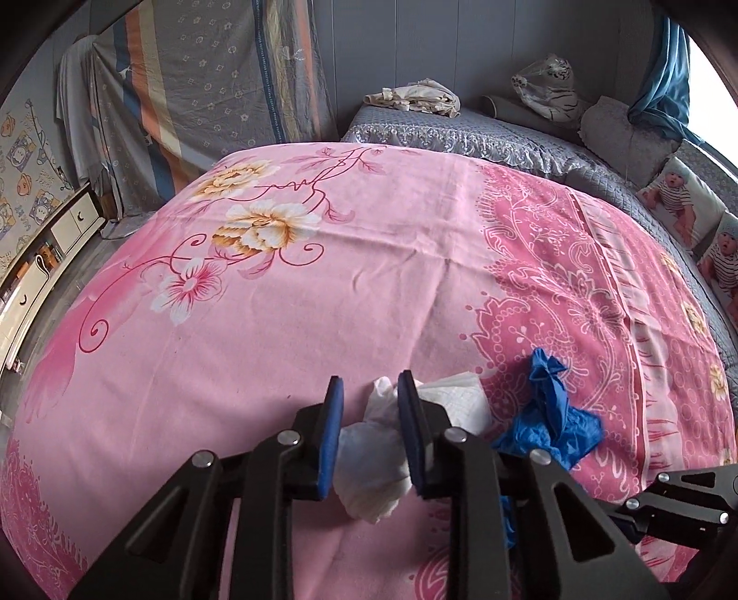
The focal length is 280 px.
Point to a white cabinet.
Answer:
[51,245]

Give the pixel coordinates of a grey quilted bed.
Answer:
(531, 139)

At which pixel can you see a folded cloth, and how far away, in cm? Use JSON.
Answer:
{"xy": [415, 99], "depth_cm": 112.6}

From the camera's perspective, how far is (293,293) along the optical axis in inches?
6.61

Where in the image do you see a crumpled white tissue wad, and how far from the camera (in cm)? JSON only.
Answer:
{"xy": [374, 466], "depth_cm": 9.6}

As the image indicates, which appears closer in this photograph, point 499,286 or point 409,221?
point 499,286

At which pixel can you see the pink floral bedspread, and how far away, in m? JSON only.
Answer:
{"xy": [323, 300], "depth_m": 0.164}

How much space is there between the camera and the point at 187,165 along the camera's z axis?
1293 mm

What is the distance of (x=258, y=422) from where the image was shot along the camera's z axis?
0.390ft

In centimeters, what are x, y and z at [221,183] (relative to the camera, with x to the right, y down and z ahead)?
(-18.3, -16.1, 28.9)

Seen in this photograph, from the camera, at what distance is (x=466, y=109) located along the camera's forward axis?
1.370 metres

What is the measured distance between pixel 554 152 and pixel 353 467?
4.670 feet

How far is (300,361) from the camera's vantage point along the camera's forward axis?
0.140 metres

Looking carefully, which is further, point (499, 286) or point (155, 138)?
point (155, 138)

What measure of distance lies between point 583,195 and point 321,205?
340mm

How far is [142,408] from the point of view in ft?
0.381

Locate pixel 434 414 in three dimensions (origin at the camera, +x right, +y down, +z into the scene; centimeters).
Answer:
(2.2, 3.3, 8.9)

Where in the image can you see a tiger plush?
(549,88)

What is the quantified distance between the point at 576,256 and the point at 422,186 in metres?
0.160

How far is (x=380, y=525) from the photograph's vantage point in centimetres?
9.2

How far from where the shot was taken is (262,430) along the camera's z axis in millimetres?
116

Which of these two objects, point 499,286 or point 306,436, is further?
point 499,286

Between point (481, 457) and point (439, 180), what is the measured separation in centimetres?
26.9
